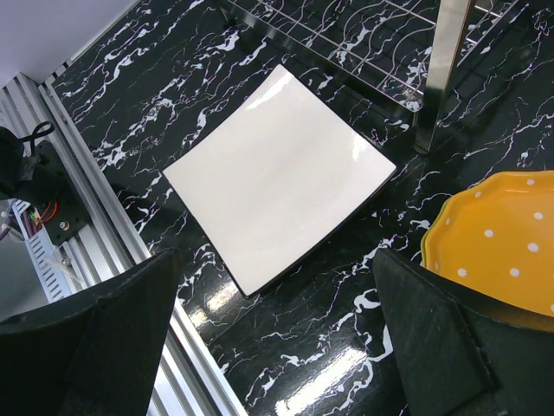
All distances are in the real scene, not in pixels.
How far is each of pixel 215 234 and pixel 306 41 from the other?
314 mm

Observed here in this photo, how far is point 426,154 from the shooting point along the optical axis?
398 mm

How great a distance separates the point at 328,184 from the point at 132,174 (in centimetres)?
31.5

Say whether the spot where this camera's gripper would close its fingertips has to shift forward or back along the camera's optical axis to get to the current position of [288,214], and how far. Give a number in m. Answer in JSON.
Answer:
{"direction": "forward", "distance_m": 0.240}

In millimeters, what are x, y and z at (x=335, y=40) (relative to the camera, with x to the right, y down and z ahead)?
(79, -245, 482)

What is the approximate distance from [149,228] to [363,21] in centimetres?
42.3

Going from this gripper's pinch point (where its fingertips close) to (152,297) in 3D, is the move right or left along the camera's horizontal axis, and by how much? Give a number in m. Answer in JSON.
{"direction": "left", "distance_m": 0.042}

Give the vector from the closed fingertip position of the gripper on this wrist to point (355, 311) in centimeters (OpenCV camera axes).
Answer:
(8.4, 9.0, 22.3)

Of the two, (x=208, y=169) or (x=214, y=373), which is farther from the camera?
(x=208, y=169)

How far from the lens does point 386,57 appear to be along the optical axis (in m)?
0.450

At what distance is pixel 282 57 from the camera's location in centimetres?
50.0

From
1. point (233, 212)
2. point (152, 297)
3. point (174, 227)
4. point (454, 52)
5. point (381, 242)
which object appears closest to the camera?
point (152, 297)

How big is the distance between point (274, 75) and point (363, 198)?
20.1 cm

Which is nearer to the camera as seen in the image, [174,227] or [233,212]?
[233,212]

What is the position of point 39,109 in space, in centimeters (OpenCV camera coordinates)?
(-45.3, -19.2, 62.9)

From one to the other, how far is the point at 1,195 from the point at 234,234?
34.3cm

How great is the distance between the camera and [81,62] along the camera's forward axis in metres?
0.634

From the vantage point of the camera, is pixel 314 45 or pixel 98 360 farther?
pixel 314 45

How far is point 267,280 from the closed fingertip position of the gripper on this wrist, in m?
0.219

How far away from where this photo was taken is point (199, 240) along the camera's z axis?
45.4cm

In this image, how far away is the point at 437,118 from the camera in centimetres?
32.5

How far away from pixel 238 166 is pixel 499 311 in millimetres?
378

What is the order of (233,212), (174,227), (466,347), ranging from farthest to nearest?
(174,227) → (233,212) → (466,347)

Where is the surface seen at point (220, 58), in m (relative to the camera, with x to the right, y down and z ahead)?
(-0.095, -0.243, 0.534)

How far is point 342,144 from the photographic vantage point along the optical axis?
1.265ft

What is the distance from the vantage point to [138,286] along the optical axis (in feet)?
0.343

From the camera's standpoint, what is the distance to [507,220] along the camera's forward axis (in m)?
0.332
